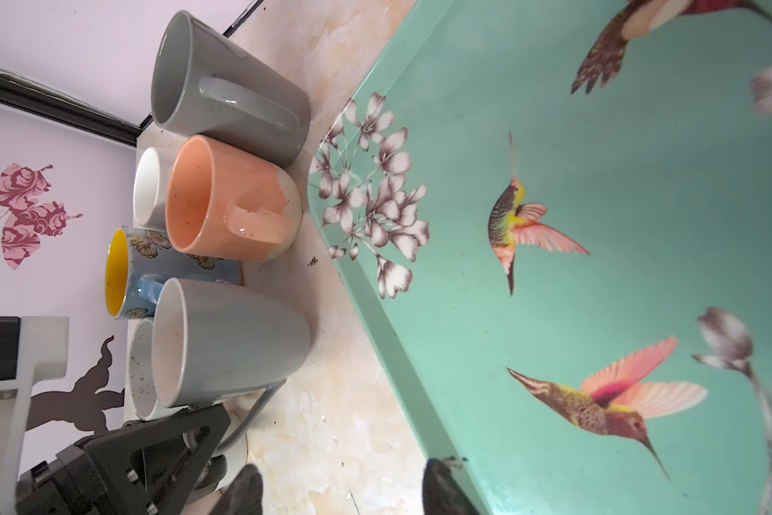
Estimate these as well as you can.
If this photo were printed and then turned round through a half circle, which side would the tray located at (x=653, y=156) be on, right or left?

left

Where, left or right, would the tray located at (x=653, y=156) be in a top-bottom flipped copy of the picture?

right

